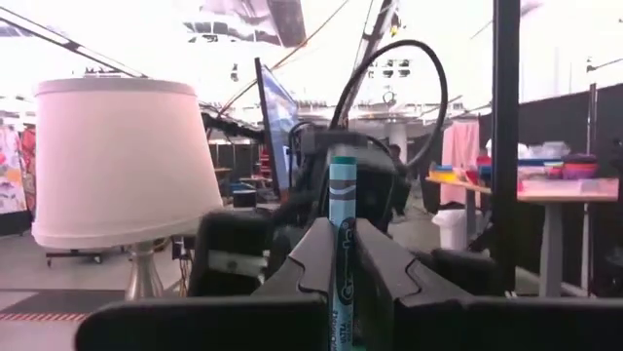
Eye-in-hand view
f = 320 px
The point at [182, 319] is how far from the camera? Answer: 0.1ft
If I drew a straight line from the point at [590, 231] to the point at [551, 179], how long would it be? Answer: 2.6ft
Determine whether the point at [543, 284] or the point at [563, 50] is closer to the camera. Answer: The point at [543, 284]
